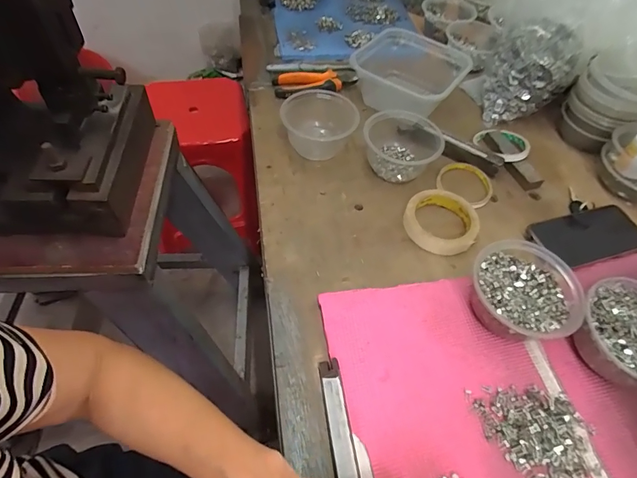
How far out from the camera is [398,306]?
1.542ft

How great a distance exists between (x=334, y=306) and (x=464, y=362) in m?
0.15

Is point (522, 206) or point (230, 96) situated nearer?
point (522, 206)

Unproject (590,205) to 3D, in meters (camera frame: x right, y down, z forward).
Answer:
(0.394, -0.049, 0.573)

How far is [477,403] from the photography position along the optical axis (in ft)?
1.35

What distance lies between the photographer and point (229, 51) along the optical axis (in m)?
1.59

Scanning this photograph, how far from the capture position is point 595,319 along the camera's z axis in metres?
0.41

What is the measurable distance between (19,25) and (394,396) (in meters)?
0.52

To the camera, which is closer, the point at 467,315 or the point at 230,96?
the point at 467,315

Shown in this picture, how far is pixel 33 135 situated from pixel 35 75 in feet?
0.56

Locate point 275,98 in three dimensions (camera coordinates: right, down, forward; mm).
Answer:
(-74, -243, 681)

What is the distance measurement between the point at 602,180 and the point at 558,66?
192 millimetres

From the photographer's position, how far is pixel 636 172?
56.8cm

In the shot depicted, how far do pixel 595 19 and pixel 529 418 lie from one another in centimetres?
61.1

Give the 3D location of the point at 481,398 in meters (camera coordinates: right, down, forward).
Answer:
(0.167, 0.162, 0.414)

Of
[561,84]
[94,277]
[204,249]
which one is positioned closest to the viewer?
[94,277]

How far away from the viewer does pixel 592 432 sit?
0.40m

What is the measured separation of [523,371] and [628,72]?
0.47m

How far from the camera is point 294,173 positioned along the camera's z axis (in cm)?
59.7

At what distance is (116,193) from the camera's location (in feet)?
2.14

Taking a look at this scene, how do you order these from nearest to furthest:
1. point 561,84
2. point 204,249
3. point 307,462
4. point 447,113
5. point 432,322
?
1. point 307,462
2. point 432,322
3. point 561,84
4. point 447,113
5. point 204,249

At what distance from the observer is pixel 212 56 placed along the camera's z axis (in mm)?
1563
